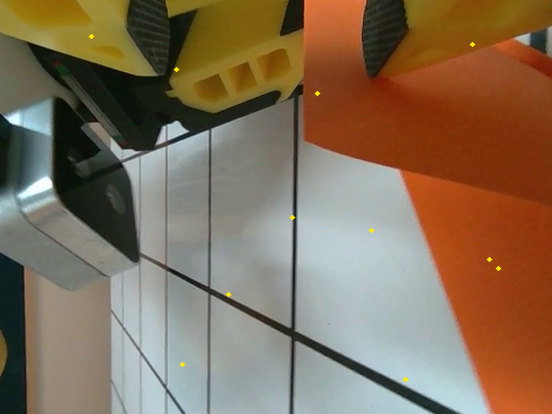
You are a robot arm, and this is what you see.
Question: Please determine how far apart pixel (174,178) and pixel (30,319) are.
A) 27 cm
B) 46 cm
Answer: B

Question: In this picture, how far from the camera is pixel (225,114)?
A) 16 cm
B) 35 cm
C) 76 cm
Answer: A

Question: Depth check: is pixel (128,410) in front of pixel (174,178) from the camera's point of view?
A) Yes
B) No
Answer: B

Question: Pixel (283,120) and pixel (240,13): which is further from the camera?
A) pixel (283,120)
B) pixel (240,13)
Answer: A

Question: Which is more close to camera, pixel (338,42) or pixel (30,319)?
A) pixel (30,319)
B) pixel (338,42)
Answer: B

